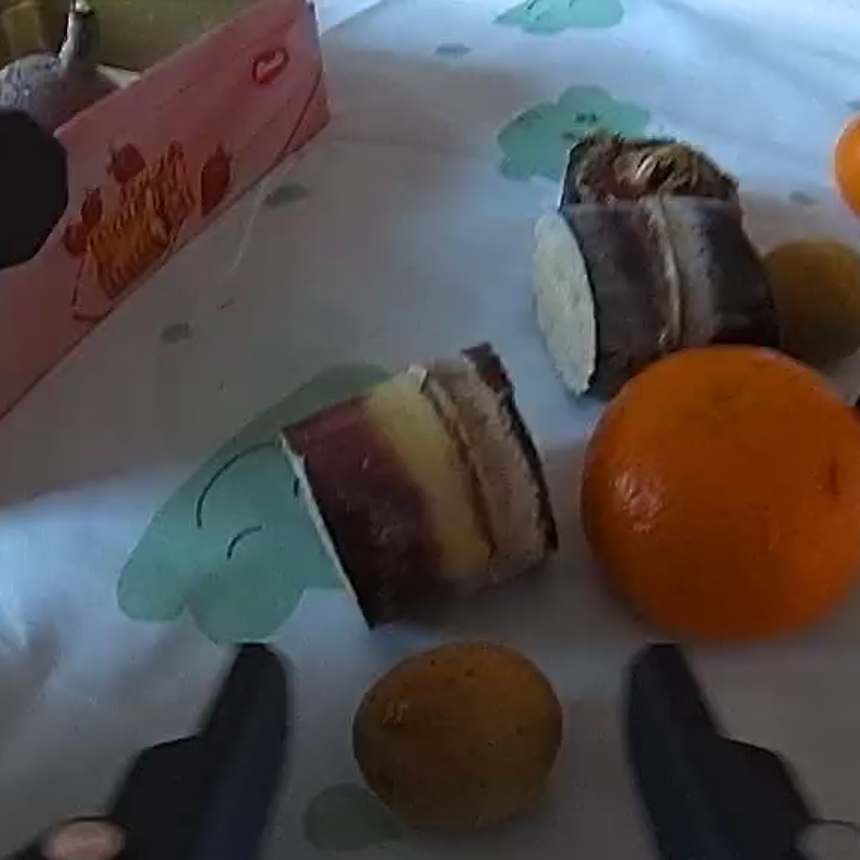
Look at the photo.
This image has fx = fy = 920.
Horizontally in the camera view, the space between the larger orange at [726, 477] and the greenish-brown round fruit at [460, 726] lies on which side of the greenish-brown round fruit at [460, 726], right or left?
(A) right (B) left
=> (A) right
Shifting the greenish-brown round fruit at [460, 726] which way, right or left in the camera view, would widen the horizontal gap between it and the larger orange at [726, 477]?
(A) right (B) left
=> (B) left
